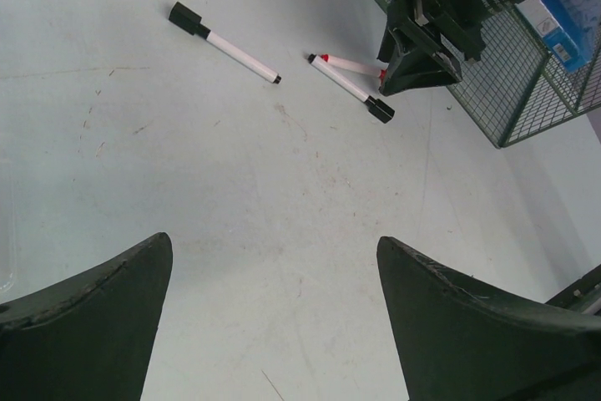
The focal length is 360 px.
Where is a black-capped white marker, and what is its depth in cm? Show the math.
Location: (379, 109)
Edge pixels: (310, 56), (391, 119)
Span in pixels = √((391 − 310)² + (119 − 56)²) = 103 px
Physical span ≈ 10.4 cm
Distance = focal length × physical span ÷ span in pixels = 360 × 10.4 ÷ 103 = 36.3 cm
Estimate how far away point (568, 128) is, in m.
0.56
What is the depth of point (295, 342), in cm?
26.3
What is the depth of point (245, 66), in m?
0.31
